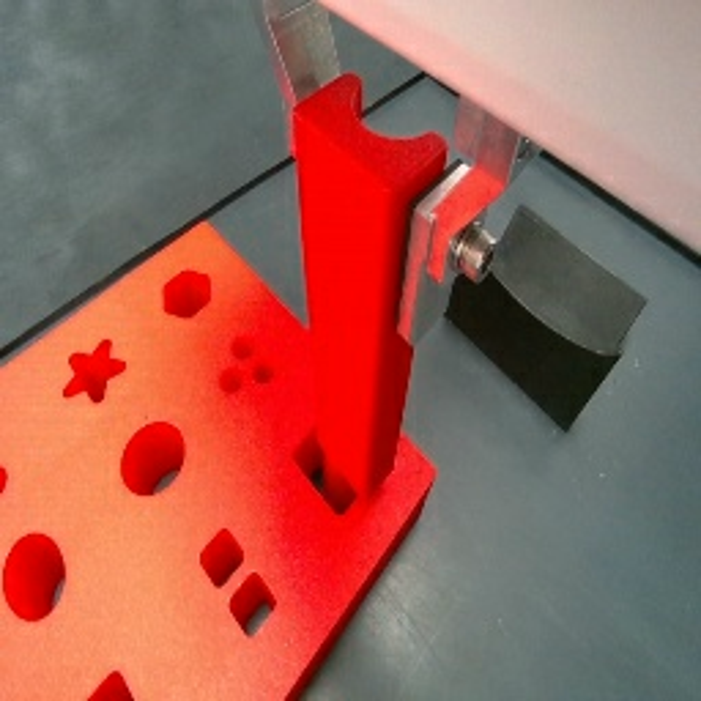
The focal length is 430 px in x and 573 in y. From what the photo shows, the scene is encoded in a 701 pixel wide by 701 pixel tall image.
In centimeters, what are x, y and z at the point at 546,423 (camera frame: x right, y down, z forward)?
(15.6, 4.0, 32.8)

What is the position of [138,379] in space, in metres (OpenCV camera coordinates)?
(-0.129, 0.012, 0.269)

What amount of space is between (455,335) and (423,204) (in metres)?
0.260

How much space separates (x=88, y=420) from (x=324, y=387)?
6.22 inches

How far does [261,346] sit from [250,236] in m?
0.145

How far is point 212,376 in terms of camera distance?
0.273 metres

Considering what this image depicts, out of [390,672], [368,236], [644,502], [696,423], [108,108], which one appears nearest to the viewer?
[368,236]

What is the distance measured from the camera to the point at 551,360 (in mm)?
306

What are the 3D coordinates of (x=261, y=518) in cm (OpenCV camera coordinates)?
(-4.4, 6.8, 23.3)

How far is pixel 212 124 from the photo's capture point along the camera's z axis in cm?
40.4

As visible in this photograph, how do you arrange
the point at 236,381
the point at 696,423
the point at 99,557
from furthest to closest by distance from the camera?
the point at 696,423 → the point at 236,381 → the point at 99,557

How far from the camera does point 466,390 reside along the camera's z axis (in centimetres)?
33.8

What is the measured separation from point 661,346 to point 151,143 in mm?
465

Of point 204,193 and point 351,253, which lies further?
point 204,193

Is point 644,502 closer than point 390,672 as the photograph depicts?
No

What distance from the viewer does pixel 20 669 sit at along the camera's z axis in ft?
0.644

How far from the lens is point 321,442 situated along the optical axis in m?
0.225

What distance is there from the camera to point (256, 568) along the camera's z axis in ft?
0.727

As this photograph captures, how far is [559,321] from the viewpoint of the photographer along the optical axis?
364 mm

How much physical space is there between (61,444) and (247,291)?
5.29 inches

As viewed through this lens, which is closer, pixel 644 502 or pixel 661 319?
pixel 644 502

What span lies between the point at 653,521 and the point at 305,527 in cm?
24.5

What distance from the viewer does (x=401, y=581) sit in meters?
0.270
